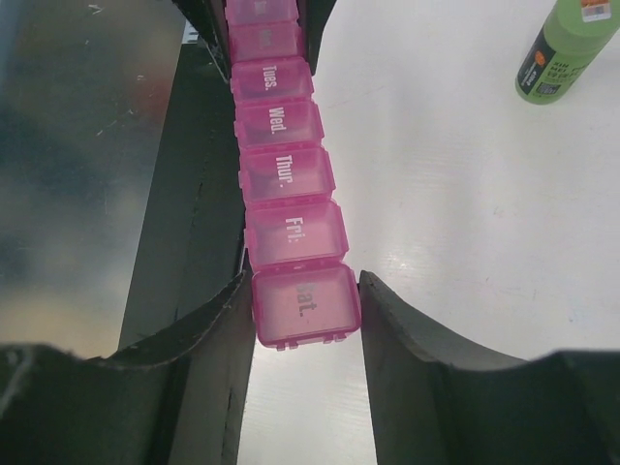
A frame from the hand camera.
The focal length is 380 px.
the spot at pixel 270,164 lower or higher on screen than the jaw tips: Higher.
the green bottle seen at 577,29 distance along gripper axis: 21.5 centimetres.
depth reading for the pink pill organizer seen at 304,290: 14.1 centimetres.
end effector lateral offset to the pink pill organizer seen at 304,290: Left: 0.1 centimetres.
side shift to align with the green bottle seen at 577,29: Right: 19.9 centimetres.
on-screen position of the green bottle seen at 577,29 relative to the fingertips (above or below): Above.
